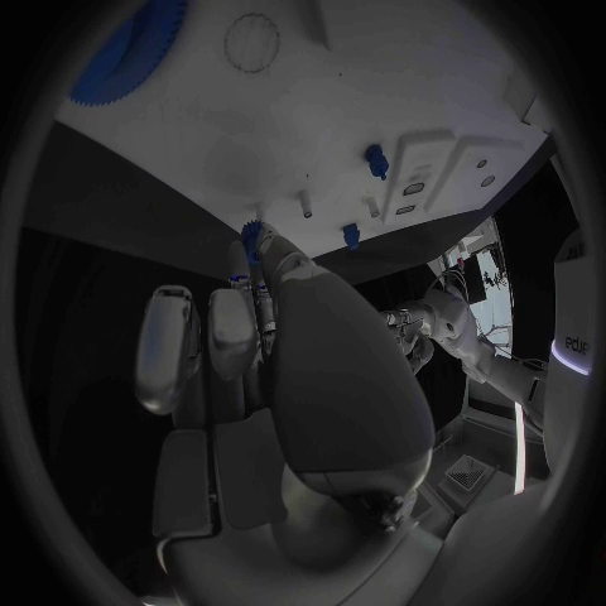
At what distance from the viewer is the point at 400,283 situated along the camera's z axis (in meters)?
1.104

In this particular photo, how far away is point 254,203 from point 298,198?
0.136ft

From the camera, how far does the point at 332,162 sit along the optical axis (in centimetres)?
11.4

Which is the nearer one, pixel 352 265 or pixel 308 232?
pixel 308 232

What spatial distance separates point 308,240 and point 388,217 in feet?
0.365

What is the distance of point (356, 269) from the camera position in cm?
44.5

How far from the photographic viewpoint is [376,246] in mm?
311

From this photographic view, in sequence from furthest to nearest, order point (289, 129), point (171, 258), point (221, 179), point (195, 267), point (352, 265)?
point (352, 265) → point (195, 267) → point (171, 258) → point (221, 179) → point (289, 129)

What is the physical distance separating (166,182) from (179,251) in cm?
10.2

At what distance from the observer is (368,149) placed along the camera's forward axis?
10.4cm

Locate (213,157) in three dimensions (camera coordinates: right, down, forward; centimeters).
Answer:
(-5.5, -7.6, 8.6)

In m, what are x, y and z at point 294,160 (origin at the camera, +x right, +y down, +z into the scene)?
(-0.003, -0.083, 0.108)

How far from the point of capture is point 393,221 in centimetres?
20.3

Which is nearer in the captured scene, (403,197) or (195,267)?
(403,197)

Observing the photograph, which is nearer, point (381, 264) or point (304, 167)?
point (304, 167)

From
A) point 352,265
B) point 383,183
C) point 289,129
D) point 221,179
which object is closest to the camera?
point 289,129

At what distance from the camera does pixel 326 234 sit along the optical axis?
0.227m

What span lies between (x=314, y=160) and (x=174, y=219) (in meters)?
0.129

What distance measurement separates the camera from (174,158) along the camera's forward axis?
75 mm

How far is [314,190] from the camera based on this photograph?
14.1 cm

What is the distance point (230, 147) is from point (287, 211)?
0.085 metres

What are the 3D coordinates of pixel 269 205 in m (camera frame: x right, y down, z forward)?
(-0.027, -0.073, 0.147)

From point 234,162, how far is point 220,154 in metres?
0.011
